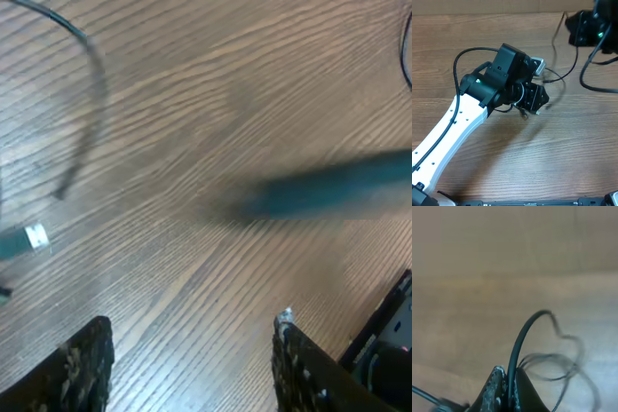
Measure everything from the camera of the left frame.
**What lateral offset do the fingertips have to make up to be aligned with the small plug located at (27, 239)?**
12.5 centimeters to the left

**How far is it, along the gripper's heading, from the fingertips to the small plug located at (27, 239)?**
16.4 centimeters

